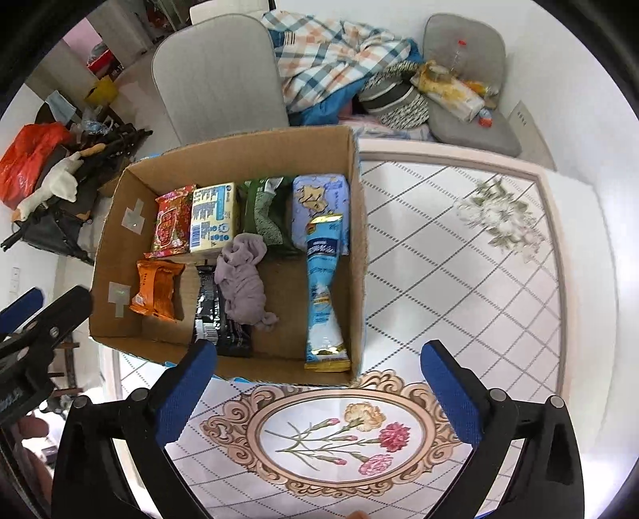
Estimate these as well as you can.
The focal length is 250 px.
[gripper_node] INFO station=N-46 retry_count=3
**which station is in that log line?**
N-46

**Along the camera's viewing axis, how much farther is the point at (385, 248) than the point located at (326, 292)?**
0.071 m

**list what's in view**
A cardboard box of packets, a blue and yellow tube, a mauve cloth, a floral-patterned table, two grey chairs, a checked cloth, a bottle and a red bag.

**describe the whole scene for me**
An open cardboard box sits on a white table with a diamond grid and floral print, holding assorted colorful packets and a crumpled cloth. Two grey chairs stand behind it, with fabrics and a hat-like striped item piled around them. Black gripper fingers with blue pads reach in from the bottom, and there's clutter with a red bag off to the left.

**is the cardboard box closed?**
No, it's open.

